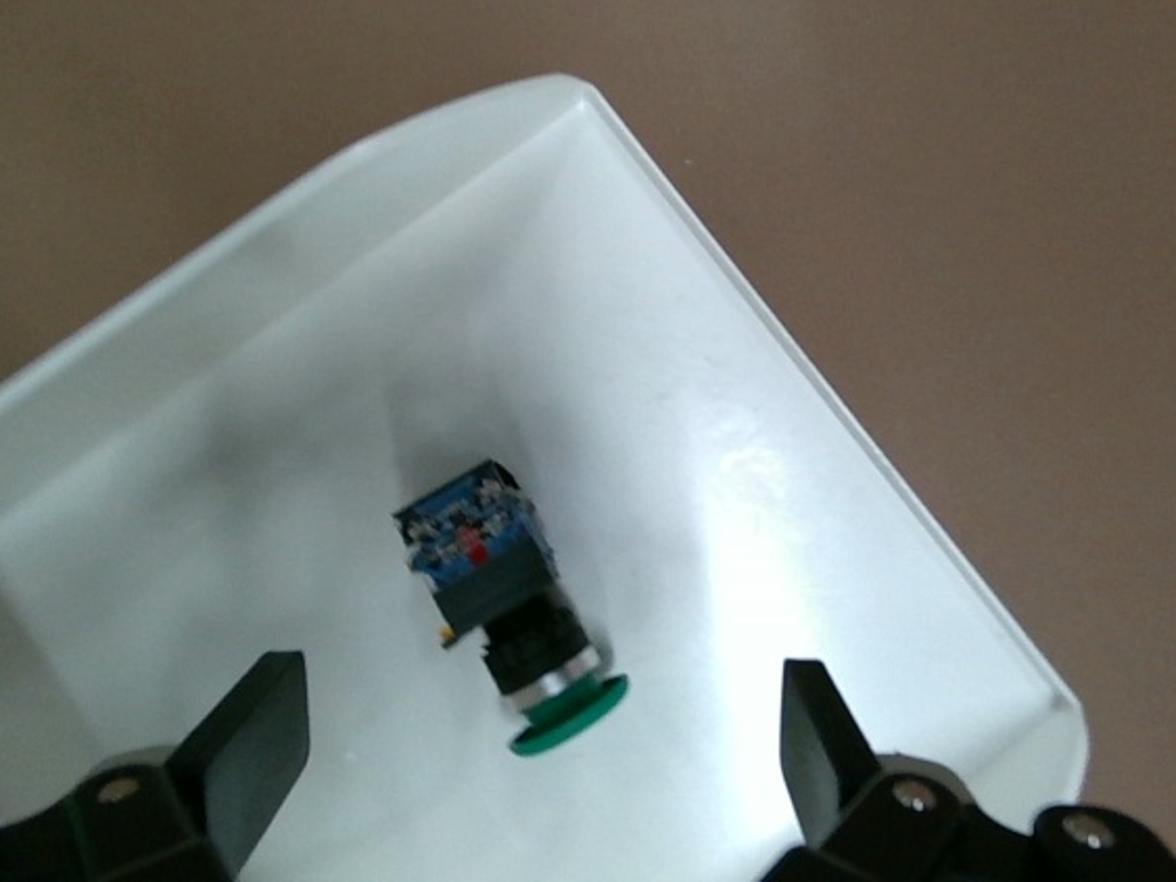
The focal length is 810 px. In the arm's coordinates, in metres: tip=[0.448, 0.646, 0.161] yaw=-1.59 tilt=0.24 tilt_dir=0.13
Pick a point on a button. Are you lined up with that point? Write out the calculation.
Button: pixel (500, 602)
Spot straight below the gripper: (574, 620)
Offset right in the image ~ -0.020 m
Offset up in the image ~ 0.006 m
Image right, in the arm's axes = (cos(yaw), sin(yaw)) = (cos(-1.59), sin(-1.59)) = (-0.019, -1.000)
Image up, in the arm's axes = (-sin(yaw), cos(yaw)) = (1.000, -0.019)
Move = offset right * image right + offset up * image up = -0.020 * (-0.019, -1.000) + 0.006 * (1.000, -0.019) = (0.006, 0.020) m
Goal = tip + move = (0.448, 0.646) + (0.006, 0.020) = (0.454, 0.666) m
Distance to move = sqrt(0.006**2 + 0.020**2) = 0.021 m
Lined up (within 0.02 m)? 0.021 >= 0.02, so no
